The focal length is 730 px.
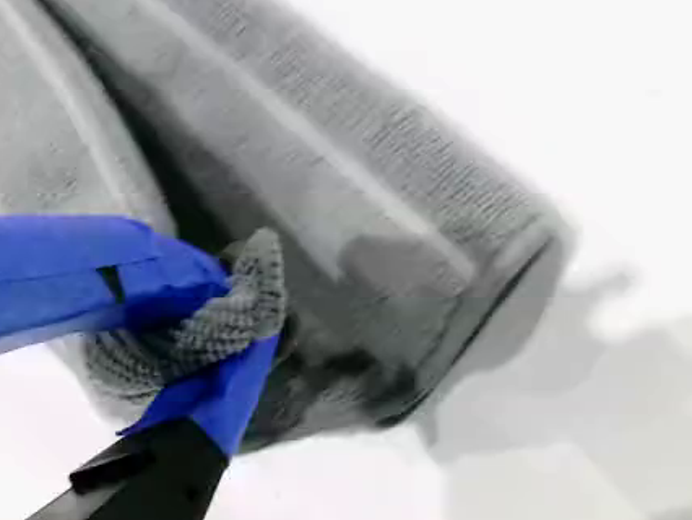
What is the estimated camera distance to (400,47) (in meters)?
0.171

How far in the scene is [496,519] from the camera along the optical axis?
0.185m

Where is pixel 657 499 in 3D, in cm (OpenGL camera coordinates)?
(6.9, -5.3, -16.7)

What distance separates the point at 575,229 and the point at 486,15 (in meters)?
0.052

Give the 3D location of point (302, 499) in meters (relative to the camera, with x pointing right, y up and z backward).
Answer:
(-0.012, -0.067, -0.206)

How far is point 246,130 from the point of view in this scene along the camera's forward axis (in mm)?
177

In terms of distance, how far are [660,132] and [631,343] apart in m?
0.047

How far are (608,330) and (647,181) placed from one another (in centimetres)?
3.4

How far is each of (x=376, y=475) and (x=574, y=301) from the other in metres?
0.070

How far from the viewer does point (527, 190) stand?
0.166m

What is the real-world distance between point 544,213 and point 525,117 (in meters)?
0.022

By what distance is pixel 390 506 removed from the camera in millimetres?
196

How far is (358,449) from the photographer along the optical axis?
7.75 inches

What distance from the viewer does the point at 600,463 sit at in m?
0.173

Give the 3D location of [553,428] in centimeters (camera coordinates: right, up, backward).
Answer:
(4.9, -4.0, -17.7)

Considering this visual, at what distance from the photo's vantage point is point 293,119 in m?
0.173

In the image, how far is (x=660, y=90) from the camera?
157 millimetres
